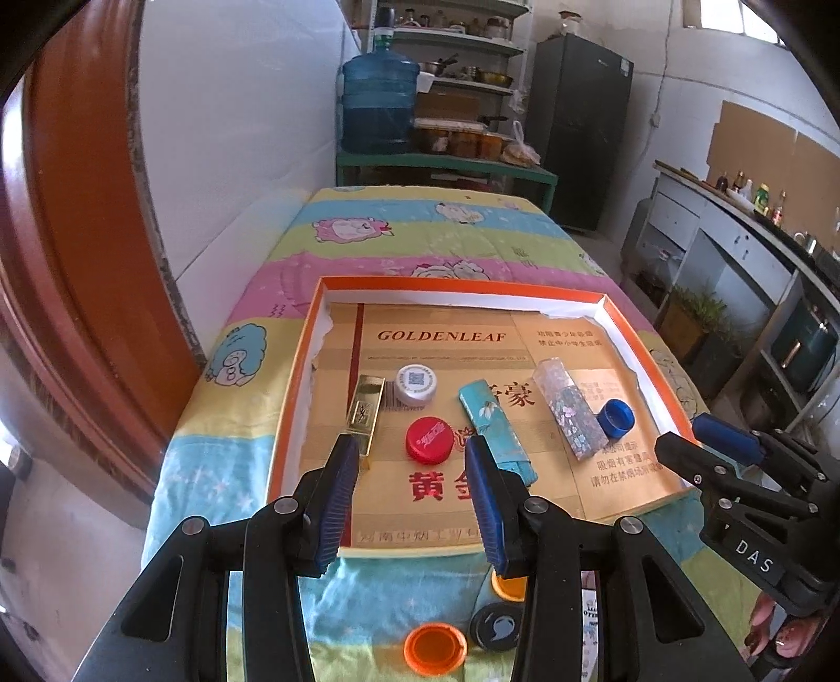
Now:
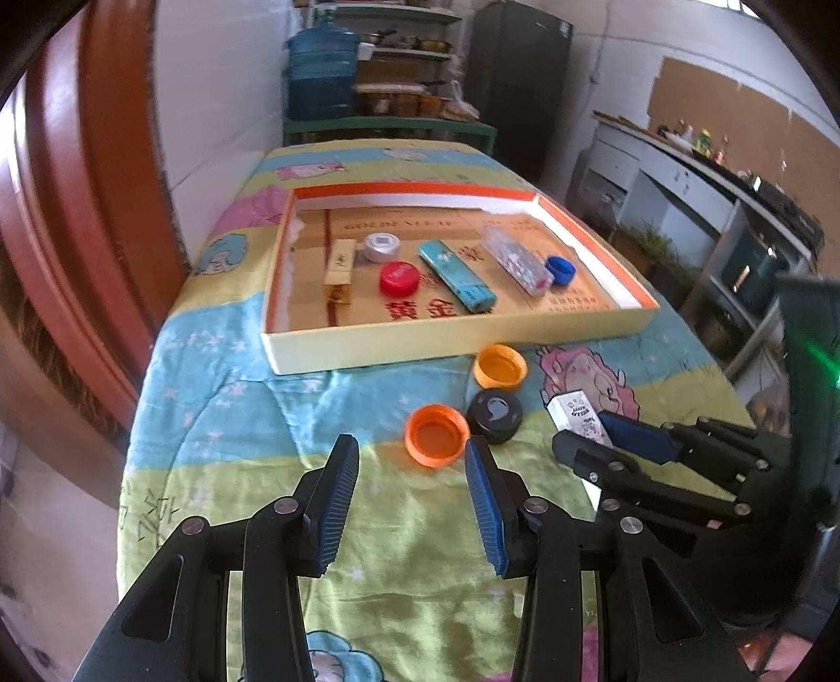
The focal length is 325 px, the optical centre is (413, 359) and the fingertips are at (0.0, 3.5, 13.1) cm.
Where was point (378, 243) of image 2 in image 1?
[410, 384]
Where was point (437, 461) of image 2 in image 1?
[431, 670]
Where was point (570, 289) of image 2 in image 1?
[623, 442]
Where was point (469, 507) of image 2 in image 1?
out of view
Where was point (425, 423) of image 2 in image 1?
[426, 635]
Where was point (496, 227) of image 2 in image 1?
[553, 347]
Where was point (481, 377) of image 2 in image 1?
[496, 586]
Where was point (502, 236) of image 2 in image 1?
[558, 370]
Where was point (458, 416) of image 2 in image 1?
[460, 635]
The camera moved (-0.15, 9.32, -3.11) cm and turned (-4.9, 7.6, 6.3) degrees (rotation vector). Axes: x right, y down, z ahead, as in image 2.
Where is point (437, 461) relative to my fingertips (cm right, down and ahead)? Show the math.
Match in image 1: (431, 670)
Lens distortion: too large to triangulate
Depth ≈ 14.5 cm
Right of the camera ≈ 1.1 cm
Down from the camera ≈ 4.7 cm
Offset = (right, down, depth) − fingertips = (1.1, 4.7, 14.5) − (0.0, 3.5, 13.1) = (1.1, 1.2, 1.4) cm
Between the fingers? maybe
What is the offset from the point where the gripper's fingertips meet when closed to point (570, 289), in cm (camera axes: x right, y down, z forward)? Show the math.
Match in image 1: (623, 442)
Lens distortion: too large to triangulate
Depth ≈ 26.6 cm
Right of the camera ≈ 14.2 cm
Down from the camera ≈ -6.4 cm
Offset = (right, down, depth) − fingertips = (14.2, -6.4, 26.6) − (0.0, 3.5, 13.1) = (14.2, -9.9, 13.5) cm
Between the fingers? no
